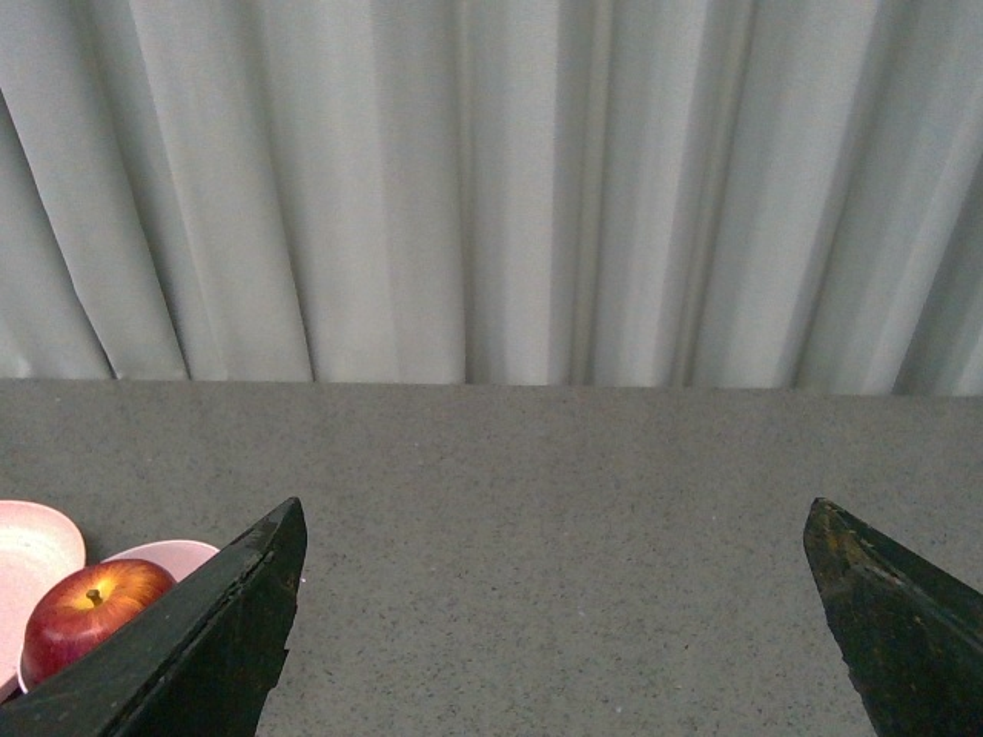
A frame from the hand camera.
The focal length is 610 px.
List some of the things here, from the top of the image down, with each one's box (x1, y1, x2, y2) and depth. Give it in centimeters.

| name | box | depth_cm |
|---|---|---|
| white curtain | [0, 0, 983, 395] | 62.4 |
| pink plate | [0, 501, 86, 702] | 47.4 |
| red apple | [22, 559, 175, 686] | 32.4 |

